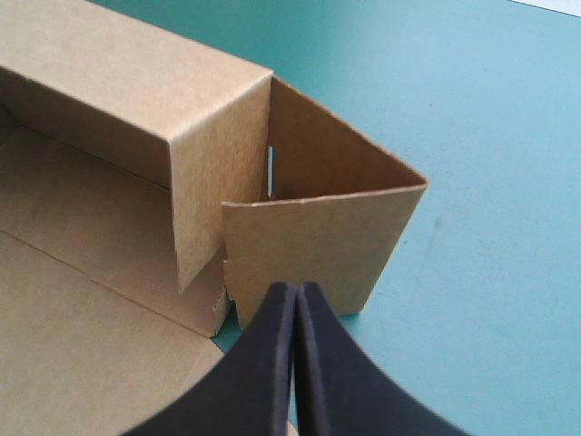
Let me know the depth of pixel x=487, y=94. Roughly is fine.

Pixel x=487, y=94 sits about 49 centimeters away.

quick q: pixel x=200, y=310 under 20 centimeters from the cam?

No.

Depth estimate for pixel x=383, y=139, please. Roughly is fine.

It's about 46 centimeters away.

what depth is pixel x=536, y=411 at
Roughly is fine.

It's 33 centimeters away.

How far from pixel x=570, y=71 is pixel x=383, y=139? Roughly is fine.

It comes to 24 centimeters.

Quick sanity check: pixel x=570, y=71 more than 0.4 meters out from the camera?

Yes.

